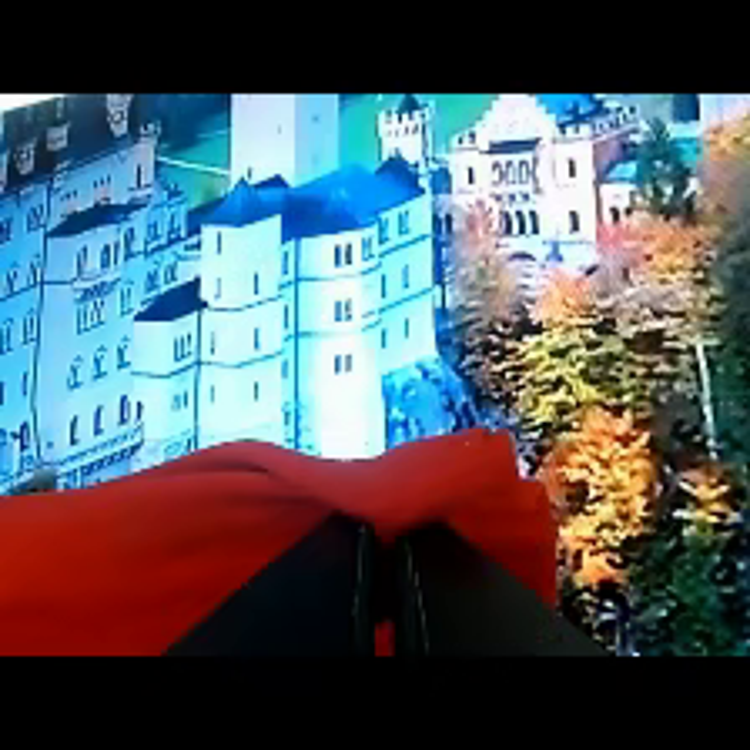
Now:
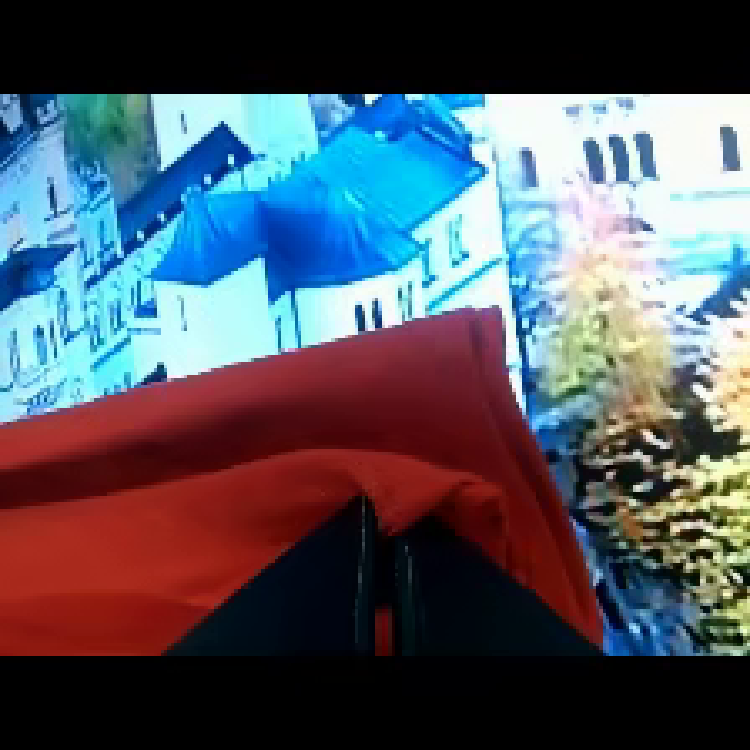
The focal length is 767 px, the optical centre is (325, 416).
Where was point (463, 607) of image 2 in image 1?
on the gripper
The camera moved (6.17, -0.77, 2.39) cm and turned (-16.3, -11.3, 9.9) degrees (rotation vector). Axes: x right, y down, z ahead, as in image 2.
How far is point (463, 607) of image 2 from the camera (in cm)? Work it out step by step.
Same point in image 1: it moves with the camera, so can't triangulate
Estimated depth ≈ 11.7 cm
